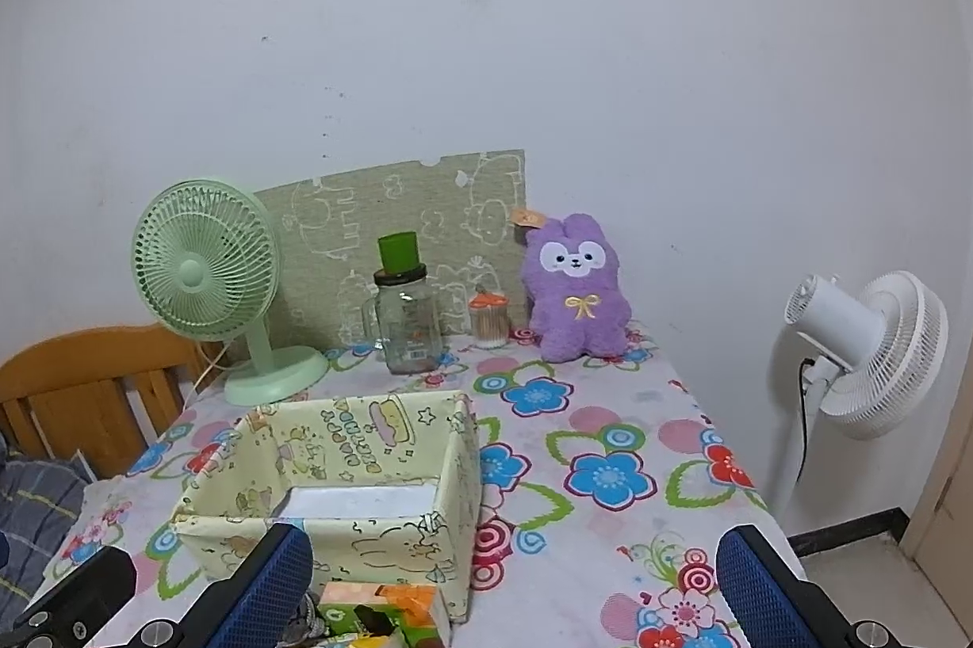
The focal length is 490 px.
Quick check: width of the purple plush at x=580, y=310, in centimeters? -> roughly 12.2 cm
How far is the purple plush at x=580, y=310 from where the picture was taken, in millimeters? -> roughly 630 mm
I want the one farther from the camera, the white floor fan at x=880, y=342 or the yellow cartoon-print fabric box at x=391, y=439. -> the white floor fan
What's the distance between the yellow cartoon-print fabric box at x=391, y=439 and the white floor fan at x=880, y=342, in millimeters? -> roughly 700 mm
